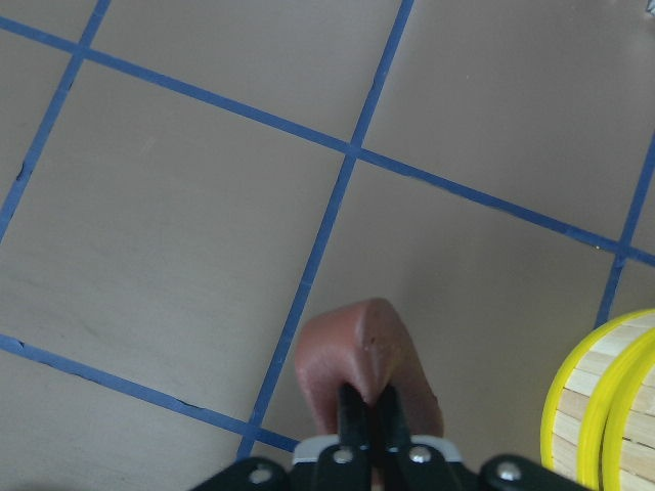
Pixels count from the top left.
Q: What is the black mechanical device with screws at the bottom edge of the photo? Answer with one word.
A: Gripper
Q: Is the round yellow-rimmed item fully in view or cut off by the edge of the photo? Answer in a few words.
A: Cut off by the edge
Q: Depth of the spot at (182, 329) from the viewer? Tell me briefly.
A: Close to 0.373 m.
Q: whats closer to the camera the spot at (314, 181) or the dark reddish-brown bun at (362, 348)
Tell me briefly.
A: The dark reddish-brown bun at (362, 348) is the nearer one.
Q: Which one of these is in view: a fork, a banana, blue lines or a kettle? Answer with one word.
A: Lines
Q: I want to know how far the spot at (90, 171) is from the camera. Tell me briefly.
A: The camera is 0.381 m from the spot at (90, 171).
Q: For this image, determine the depth of the spot at (541, 432). Tell me briefly.
A: Looks like 0.379 m.
